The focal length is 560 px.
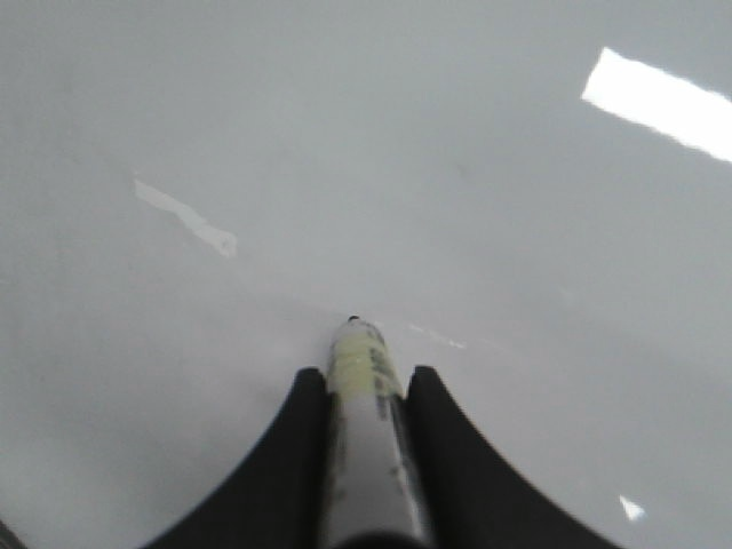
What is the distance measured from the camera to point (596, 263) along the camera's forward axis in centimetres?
16.1

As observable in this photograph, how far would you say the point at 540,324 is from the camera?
0.164 meters

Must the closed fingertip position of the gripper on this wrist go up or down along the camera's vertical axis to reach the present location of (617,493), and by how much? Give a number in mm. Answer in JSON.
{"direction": "down", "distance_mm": 33}

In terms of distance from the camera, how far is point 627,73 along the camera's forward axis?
0.531ft

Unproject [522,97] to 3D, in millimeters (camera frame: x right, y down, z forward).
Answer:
(45, -49, 169)

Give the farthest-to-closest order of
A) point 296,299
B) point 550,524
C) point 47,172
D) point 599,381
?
point 47,172 > point 296,299 > point 599,381 > point 550,524

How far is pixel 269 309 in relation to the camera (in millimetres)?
187

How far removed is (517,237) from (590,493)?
0.075m

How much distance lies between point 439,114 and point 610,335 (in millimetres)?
83

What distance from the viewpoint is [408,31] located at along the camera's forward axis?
179mm

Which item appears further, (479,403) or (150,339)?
(150,339)

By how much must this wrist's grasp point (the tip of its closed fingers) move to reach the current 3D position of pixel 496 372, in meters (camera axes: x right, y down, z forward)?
(0.037, 0.001, 0.050)

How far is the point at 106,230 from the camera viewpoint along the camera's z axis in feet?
0.670

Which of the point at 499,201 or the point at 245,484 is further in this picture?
the point at 499,201

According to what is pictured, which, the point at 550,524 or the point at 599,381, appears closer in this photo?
the point at 550,524

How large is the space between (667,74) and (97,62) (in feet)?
0.630

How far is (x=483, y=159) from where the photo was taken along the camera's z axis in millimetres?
171

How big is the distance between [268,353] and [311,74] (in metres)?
0.094

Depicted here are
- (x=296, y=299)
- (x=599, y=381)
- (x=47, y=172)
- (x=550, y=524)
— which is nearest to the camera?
(x=550, y=524)

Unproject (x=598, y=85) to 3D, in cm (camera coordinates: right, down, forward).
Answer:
(6.6, -5.2, 16.4)

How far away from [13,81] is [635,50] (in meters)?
0.221

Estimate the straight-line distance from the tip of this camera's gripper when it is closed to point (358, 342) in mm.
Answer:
33

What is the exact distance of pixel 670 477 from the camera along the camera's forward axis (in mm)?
155

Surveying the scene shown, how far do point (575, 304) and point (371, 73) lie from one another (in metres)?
0.096

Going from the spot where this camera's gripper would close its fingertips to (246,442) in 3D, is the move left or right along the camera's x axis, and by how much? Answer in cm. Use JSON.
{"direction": "left", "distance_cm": 4.2}

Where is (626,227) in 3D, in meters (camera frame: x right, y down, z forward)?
(0.072, -0.010, 0.160)

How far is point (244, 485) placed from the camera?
0.075 m
